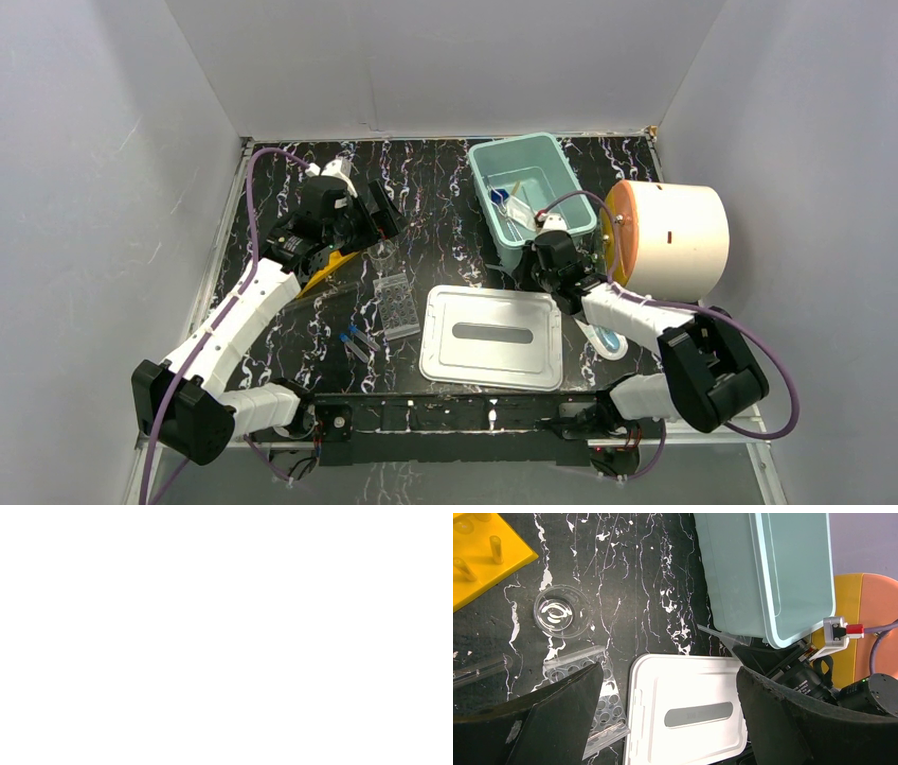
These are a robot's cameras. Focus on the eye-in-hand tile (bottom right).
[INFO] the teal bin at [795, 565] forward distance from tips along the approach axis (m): 0.330
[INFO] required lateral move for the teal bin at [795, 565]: right
